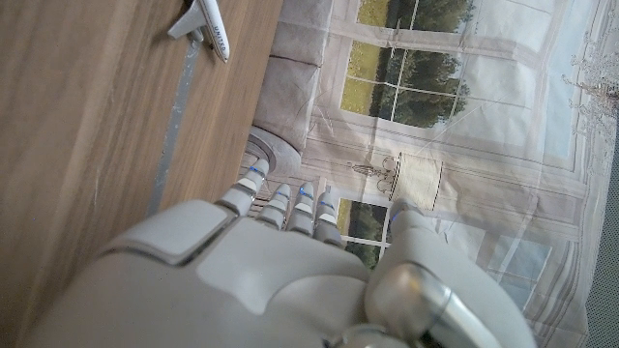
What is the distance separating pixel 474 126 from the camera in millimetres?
485

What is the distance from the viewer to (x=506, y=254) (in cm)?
51.5

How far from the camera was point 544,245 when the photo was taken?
1.636ft

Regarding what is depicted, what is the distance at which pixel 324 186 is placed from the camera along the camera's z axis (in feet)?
1.706

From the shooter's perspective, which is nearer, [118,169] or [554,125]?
[118,169]

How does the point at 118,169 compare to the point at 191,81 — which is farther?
the point at 191,81

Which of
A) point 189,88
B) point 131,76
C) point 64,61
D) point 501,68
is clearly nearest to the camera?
point 64,61

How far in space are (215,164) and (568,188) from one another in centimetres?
75.7

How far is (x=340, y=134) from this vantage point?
0.510 metres

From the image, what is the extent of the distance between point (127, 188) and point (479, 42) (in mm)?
653

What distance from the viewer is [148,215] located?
0.219m

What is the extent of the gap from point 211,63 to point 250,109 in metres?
0.181

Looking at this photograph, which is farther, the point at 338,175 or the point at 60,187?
the point at 338,175

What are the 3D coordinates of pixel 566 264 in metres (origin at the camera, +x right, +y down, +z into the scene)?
(0.586, 0.177, 0.498)

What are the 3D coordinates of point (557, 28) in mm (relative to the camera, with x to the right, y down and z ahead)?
(541, -314, 477)

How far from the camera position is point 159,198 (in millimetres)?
230

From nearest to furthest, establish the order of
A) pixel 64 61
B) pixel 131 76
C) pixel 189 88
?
pixel 64 61 → pixel 131 76 → pixel 189 88

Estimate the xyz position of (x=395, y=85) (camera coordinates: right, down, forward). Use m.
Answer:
(0.191, -0.208, 0.503)

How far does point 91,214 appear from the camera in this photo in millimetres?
159

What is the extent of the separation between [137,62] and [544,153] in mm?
729

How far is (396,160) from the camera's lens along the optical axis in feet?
1.672

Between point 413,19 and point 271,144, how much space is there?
0.415 metres

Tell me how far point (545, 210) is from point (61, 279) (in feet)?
2.564
